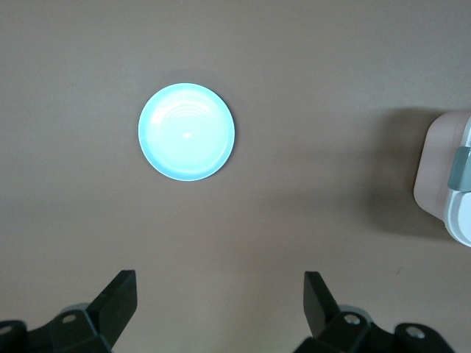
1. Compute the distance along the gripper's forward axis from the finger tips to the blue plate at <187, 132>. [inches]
15.9in.
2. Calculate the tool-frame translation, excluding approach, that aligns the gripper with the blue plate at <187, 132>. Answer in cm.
Left: 8.9cm; up: 11.9cm.
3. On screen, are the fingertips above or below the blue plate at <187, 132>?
Below.
